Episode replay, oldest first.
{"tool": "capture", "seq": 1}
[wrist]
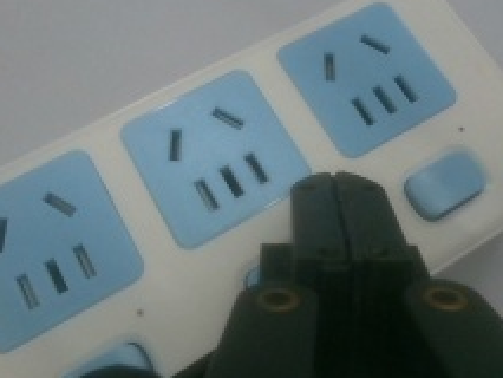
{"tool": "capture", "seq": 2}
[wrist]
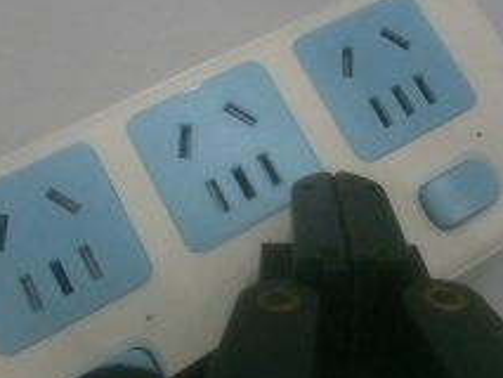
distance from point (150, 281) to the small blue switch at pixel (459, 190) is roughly 0.070 m
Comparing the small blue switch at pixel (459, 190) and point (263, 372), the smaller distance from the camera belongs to point (263, 372).
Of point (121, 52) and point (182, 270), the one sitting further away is point (121, 52).
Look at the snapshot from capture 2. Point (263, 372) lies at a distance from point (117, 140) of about 0.070 m.
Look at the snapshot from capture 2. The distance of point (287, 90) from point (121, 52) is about 0.059 m.
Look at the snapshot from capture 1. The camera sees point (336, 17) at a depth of 0.131 m.
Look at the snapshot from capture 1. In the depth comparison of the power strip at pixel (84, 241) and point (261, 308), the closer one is point (261, 308).
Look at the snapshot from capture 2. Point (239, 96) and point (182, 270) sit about 0.040 m from each other.
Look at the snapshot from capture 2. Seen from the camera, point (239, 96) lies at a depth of 0.116 m.
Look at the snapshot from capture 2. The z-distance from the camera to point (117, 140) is 0.113 m.
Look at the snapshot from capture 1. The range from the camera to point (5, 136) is 0.154 m.
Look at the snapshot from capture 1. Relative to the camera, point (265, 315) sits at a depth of 0.068 m.
